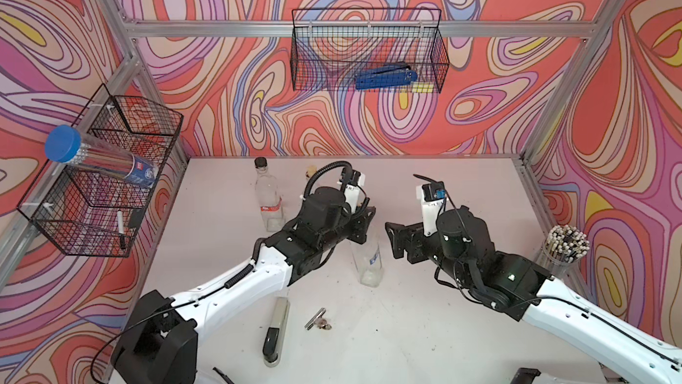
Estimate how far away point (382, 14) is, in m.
0.92
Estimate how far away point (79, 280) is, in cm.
77.6
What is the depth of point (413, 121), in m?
1.17
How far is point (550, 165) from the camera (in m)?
1.15
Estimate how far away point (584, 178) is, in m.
0.99
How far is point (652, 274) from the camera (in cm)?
76.7
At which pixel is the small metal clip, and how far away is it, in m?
(317, 319), 0.873 m
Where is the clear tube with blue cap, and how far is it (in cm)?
(65, 143), 63.3 cm
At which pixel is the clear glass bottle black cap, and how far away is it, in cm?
(265, 183), 89.0 cm
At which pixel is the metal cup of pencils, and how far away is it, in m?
(566, 243), 0.801 m
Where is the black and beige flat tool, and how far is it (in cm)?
(273, 344), 79.6 cm
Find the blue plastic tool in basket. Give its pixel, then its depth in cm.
(403, 73), 87.9 cm
